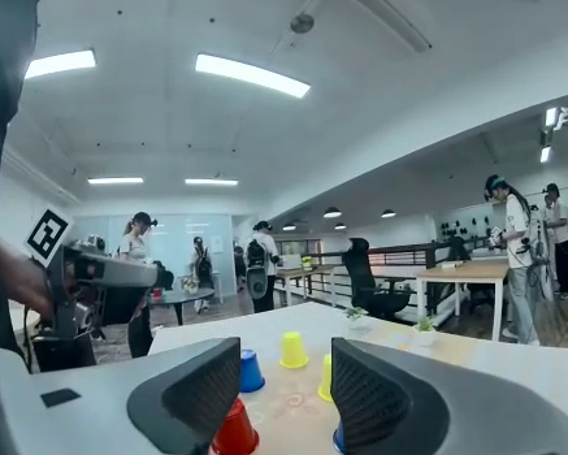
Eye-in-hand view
Question: Estimate how far from the lens the spot at (326,83) is. Use m. Answer in a sentence.
Answer: The depth of the spot at (326,83) is 2.78m.

Question: 0.96m — is the spot at (139,85) closer than that to the camera? (yes/no)
Answer: No.

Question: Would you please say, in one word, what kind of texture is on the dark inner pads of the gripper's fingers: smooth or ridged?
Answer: Ridged

Question: Which is closer: the yellow cup at pixel (290,350), the spot at (209,150)? Answer in a sentence.
Answer: Of the yellow cup at pixel (290,350) and the spot at (209,150), the one in front from the camera's view is the yellow cup at pixel (290,350).

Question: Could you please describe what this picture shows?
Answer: A gripper is positioned over a light-coloured table with colourful cups and small potted plants, while several people stand around other tables in a bright, open room.

Question: What's the camera depth reading for the spot at (394,161) in m? Answer in a sentence.
Answer: Seen from the camera, the spot at (394,161) lies at a depth of 2.41m.

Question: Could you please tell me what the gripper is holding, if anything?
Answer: The gripper does not appear to be holding anything.

